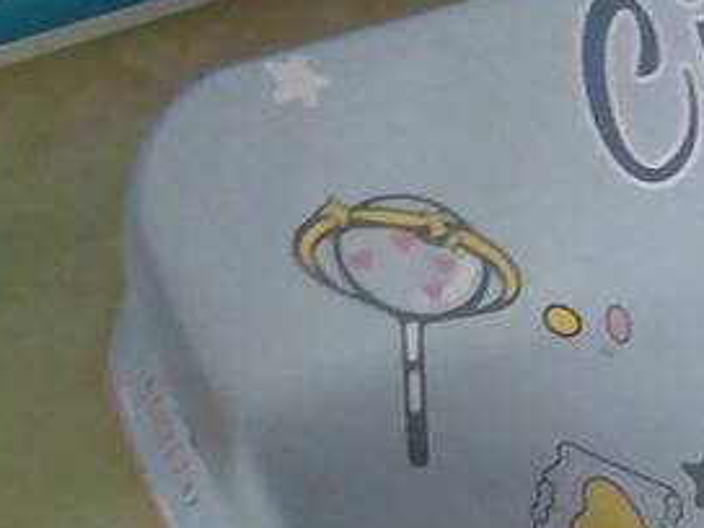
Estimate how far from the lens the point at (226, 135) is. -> Depth: 10 centimeters.
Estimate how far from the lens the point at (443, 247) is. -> Depth: 10 centimeters.
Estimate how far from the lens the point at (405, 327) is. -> Depth: 10 centimeters.
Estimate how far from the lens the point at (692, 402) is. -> Depth: 10 centimeters.
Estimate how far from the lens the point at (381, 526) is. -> Depth: 9 centimeters.
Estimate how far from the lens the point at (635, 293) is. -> Depth: 10 centimeters.
